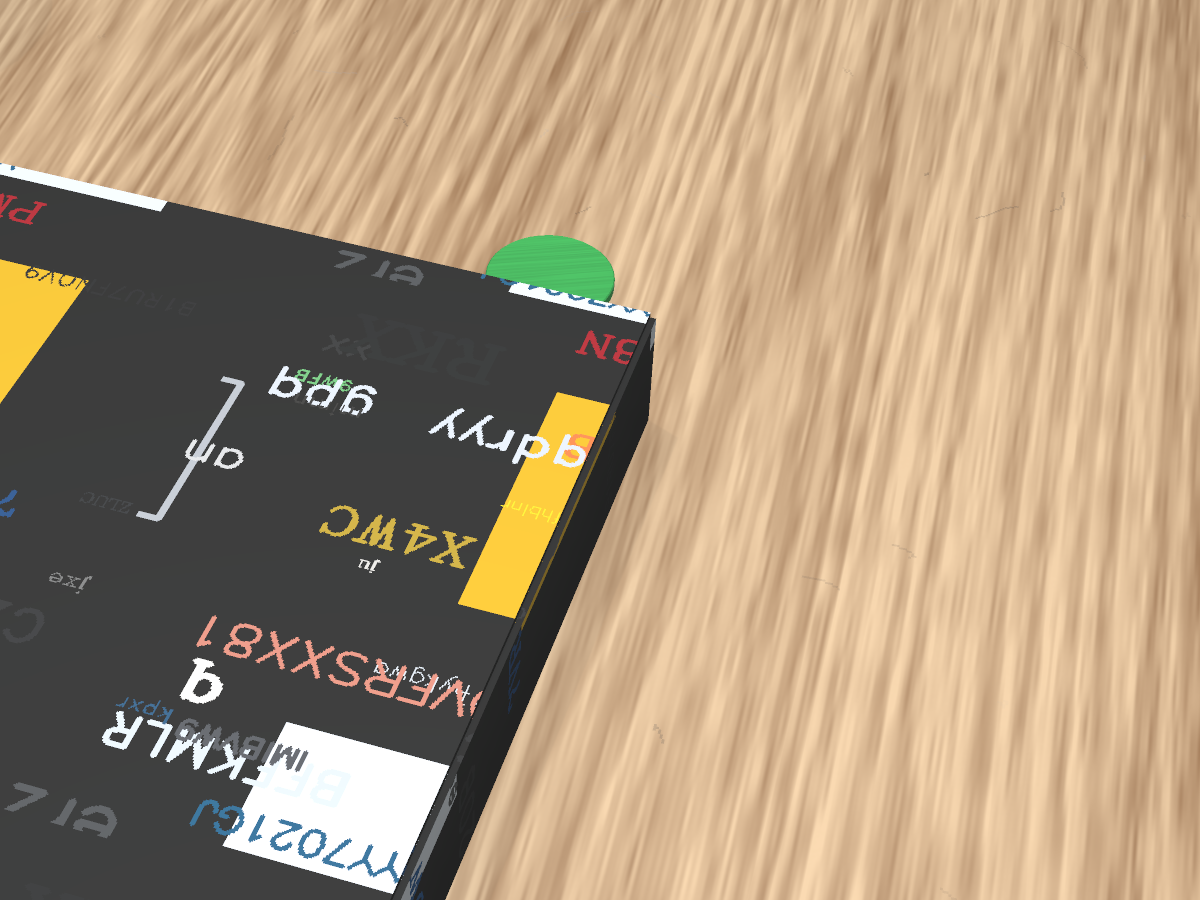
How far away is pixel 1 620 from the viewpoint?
0.321m

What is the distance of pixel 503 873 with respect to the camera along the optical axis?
323 millimetres

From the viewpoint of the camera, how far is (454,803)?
1.018ft

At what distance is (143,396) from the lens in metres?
0.354

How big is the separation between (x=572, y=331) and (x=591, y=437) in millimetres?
24

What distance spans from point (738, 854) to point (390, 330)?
10.0 cm

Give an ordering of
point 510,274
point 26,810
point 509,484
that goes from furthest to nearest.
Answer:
point 510,274
point 509,484
point 26,810

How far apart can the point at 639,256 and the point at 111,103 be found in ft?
0.352

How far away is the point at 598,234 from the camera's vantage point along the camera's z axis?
0.423 metres

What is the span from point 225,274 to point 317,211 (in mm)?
52

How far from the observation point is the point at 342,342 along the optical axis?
0.364 metres

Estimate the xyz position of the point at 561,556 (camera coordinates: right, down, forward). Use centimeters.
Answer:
(-0.6, 1.6, 34.2)

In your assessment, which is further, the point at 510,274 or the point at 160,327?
the point at 510,274

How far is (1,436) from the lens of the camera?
0.347m

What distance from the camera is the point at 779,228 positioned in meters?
0.426

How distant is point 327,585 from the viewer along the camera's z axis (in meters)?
0.328

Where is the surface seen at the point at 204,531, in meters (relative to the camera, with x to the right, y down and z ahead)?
(-0.056, 0.012, 0.335)

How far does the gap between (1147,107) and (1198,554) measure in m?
0.120

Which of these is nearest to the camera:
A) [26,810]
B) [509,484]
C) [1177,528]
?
[26,810]

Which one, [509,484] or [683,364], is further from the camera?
[683,364]

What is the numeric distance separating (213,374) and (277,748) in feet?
0.241

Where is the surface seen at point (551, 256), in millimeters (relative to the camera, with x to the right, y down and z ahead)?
(-9, -34, 414)

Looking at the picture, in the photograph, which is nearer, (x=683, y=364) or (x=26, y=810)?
(x=26, y=810)
